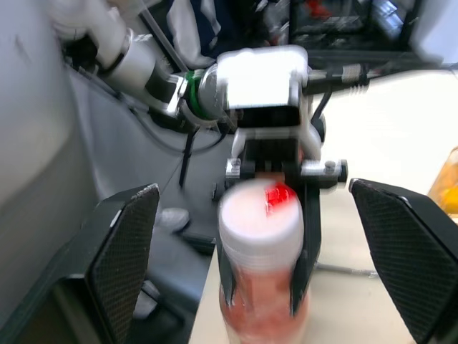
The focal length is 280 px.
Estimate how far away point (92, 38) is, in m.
0.280
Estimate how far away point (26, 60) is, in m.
0.226
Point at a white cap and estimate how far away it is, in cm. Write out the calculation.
Location: (261, 241)
Endpoints: (219, 225), (303, 225)
Apparent span = 303 - 219 = 84 px
True span ~ 4.0 cm
Depth = focal length * true span / apparent span = 280 * 4.0 / 84 = 13.3 cm
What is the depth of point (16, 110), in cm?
22.0
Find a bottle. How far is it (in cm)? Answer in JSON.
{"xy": [261, 223], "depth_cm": 12.7}
